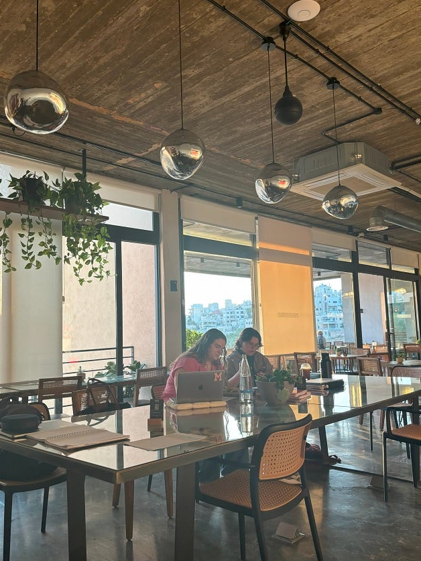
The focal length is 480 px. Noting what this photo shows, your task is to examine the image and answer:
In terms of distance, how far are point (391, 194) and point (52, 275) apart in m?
5.69

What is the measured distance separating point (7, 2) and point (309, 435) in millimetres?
5023

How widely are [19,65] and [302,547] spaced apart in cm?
412

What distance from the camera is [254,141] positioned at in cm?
576

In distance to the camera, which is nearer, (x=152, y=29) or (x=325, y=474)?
(x=152, y=29)

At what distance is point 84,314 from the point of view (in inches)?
258

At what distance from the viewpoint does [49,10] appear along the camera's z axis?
326cm

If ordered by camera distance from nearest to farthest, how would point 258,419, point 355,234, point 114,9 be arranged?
1. point 258,419
2. point 114,9
3. point 355,234

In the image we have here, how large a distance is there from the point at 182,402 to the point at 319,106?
3405 millimetres

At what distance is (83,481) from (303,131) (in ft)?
14.4

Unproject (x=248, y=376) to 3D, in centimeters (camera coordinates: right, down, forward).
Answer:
(26, 67, 334)

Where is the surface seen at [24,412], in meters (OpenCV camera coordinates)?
(-1.12, 0.79, 2.87)

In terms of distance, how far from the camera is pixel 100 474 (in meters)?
1.77

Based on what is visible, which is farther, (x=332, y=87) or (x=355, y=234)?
(x=355, y=234)

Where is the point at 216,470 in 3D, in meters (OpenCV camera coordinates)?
(0.04, 1.39, 3.50)

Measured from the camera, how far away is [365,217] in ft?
32.9

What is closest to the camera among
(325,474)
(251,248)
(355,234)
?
(325,474)

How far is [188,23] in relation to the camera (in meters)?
3.46

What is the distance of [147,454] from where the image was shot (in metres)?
1.96

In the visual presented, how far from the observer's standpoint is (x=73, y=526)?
8.40 feet

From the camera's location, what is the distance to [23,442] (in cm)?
226

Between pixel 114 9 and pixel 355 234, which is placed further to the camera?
pixel 355 234

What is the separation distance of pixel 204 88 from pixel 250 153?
70.7 inches
